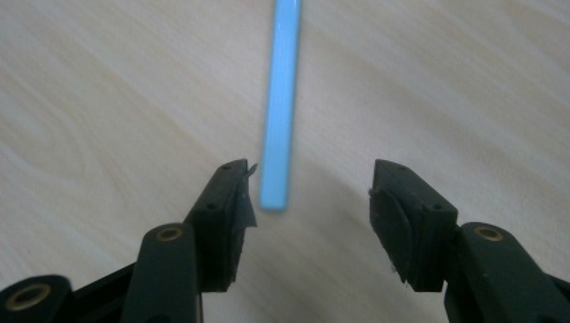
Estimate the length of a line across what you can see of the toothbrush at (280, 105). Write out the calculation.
Real size ~ 1.2 cm
Opposite edges: (266, 104), (293, 106)
Size in the image = sqrt((293 - 266)**2 + (106 - 104)**2) = 27 px
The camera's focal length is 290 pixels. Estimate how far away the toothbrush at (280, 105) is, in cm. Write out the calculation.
Depth = focal length * real size / size in the image = 290 * 1.2 / 27 = 12.9 cm
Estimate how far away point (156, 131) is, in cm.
14.1
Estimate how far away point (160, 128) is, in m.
0.141
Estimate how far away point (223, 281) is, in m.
0.071
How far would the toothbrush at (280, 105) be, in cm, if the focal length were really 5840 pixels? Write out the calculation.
Depth = focal length * real size / size in the image = 5840 * 1.2 / 27 = 259.6 cm
